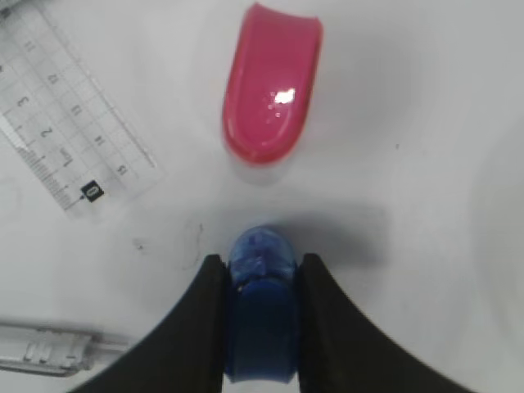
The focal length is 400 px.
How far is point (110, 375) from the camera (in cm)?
6.4
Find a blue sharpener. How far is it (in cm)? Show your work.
Location: (262, 314)
Opposite edges: (229, 303), (297, 305)
Apparent span = sqrt((297 - 229)^2 + (305 - 303)^2) = 68 px
True span ≈ 1.7 cm
Depth = focal length * true span / apparent span = 400 * 1.7 / 68 = 10.0 cm
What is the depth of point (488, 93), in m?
0.124
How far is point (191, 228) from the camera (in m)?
0.130
